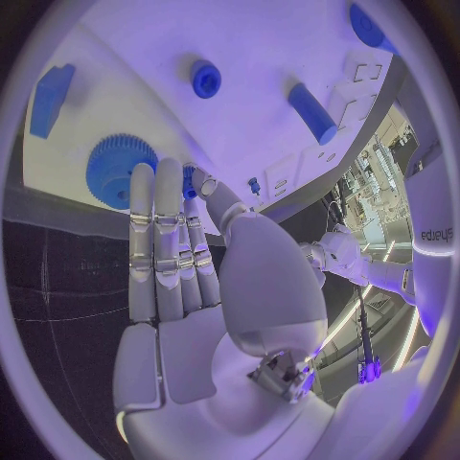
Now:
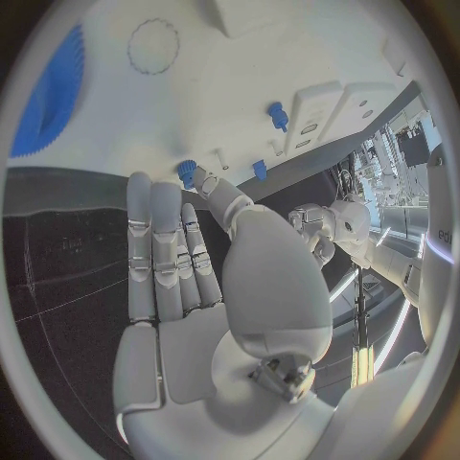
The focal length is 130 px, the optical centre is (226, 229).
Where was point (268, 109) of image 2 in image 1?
[248, 182]
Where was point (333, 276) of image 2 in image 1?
[340, 302]
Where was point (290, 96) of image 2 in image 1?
[261, 172]
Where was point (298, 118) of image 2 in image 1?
[269, 182]
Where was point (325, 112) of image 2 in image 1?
[290, 171]
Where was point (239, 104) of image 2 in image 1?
[229, 184]
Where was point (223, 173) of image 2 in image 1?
hidden
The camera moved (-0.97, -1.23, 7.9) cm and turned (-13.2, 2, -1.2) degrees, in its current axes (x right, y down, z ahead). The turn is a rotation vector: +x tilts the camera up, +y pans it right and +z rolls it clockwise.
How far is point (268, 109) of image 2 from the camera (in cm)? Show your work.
Match in image 1: (248, 182)
Lens distortion: too large to triangulate
Estimated depth ≈ 9.5 cm
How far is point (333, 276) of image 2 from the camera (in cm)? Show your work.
Match in image 1: (340, 302)
Lens distortion: too large to triangulate
Estimated depth ≈ 106.1 cm
